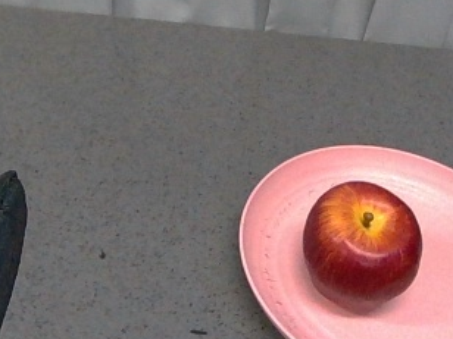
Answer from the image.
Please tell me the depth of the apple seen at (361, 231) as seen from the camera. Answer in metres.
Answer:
0.381 m
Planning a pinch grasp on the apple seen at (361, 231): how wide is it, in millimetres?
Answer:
77 mm
